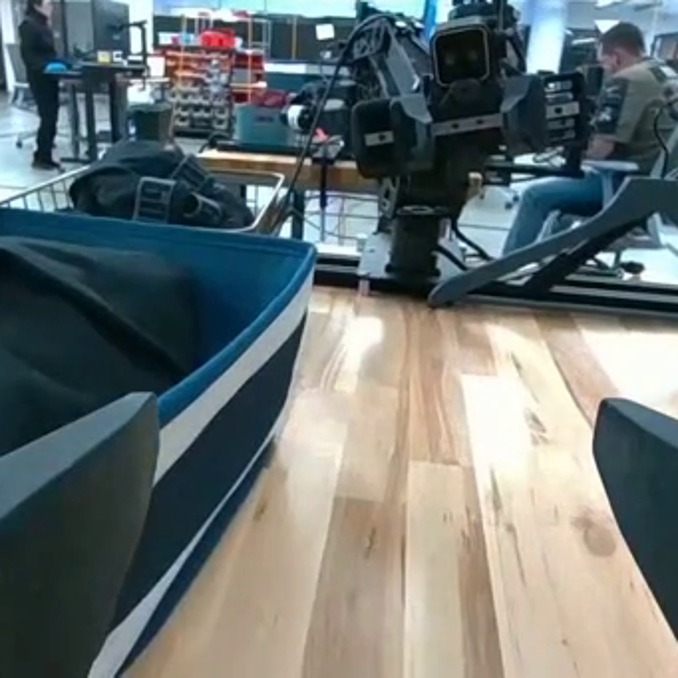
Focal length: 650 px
How far ahead along the tool axis is the black cloth at x=18, y=348 from the TCP? Answer: ~20.1 centimetres
am i left of the black cloth at x=18, y=348
(yes/no) Answer: no
